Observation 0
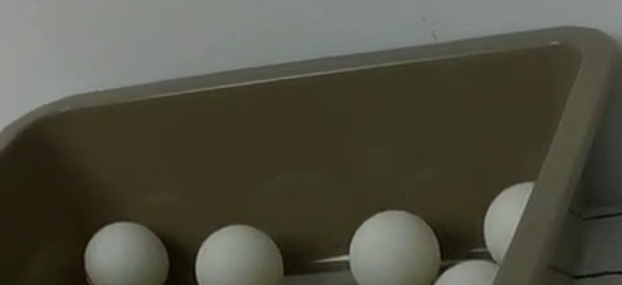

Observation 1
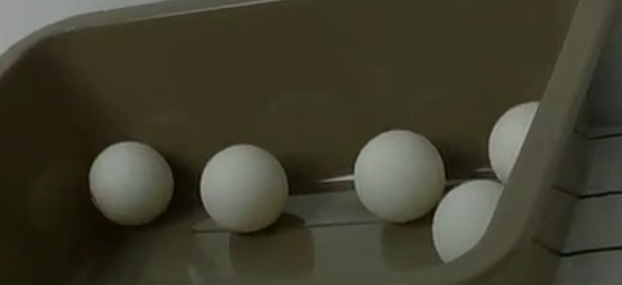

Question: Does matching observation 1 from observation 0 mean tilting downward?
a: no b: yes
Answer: b

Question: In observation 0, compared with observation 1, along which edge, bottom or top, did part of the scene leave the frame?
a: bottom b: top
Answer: a

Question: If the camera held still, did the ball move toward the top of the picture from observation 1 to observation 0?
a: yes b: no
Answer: b

